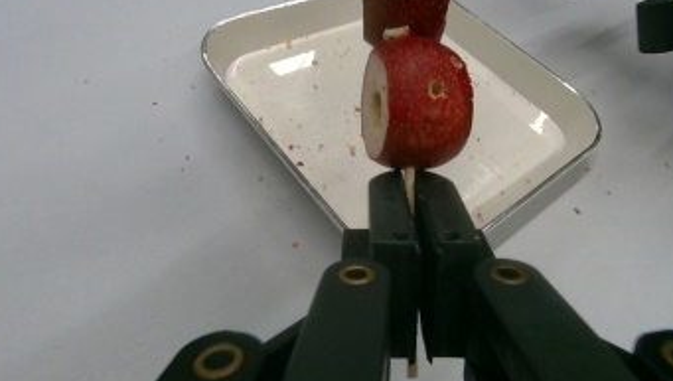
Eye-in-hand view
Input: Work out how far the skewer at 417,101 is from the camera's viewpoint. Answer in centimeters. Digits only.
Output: 8.9
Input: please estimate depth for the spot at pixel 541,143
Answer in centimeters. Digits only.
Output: 20.5
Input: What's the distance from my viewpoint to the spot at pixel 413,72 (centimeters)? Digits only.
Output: 8.9
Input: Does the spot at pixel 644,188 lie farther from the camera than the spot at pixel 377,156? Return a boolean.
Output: True
